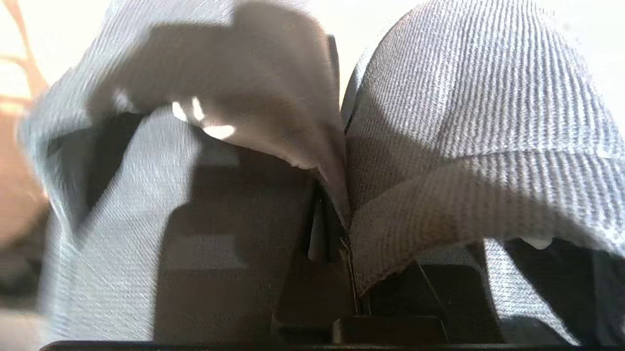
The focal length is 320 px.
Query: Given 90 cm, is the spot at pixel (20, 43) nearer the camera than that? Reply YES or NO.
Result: YES.
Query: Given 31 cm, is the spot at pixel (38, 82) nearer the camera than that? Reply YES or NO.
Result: NO.
